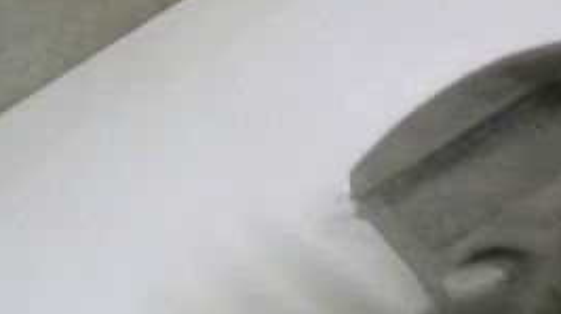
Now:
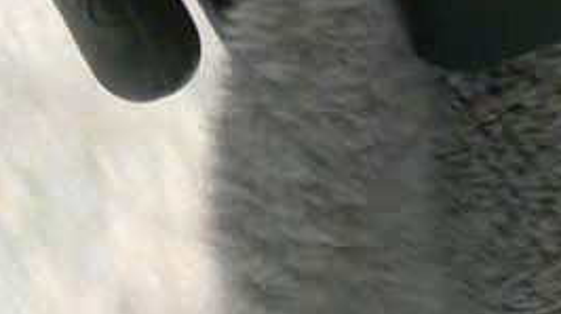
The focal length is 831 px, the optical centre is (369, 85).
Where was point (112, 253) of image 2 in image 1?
out of view
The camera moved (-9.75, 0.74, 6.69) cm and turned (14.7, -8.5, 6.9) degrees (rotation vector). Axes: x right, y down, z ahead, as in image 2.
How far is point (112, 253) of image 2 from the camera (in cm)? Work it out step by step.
In image 1: out of view, so can't triangulate
Depth by eye ≈ 58.5 cm
